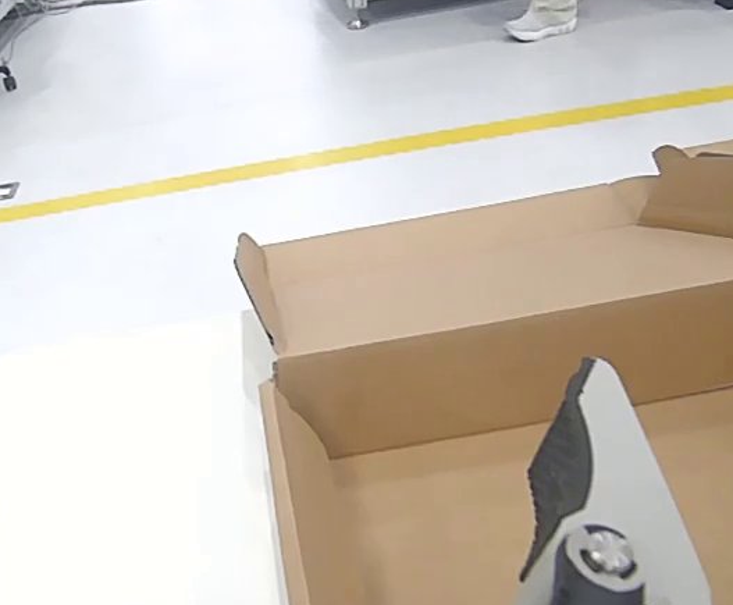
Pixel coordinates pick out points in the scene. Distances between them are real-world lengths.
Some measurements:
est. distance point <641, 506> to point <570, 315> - 0.28 m
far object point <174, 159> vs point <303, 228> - Point <174, 159>
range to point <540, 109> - 2.29 m
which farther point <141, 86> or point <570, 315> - Point <141, 86>
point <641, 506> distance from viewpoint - 0.10 m
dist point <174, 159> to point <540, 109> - 1.20 m
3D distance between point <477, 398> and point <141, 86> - 2.75 m
